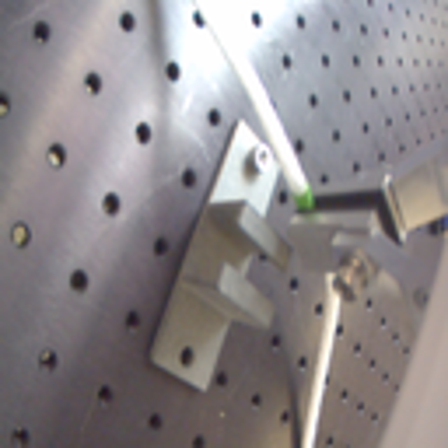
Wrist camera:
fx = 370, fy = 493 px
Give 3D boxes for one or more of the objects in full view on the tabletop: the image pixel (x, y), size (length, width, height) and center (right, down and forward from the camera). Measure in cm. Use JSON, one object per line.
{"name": "silver metal bracket", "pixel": [211, 292], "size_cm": [8.5, 3.0, 2.8], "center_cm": [0.5, 1.0, 14.8]}

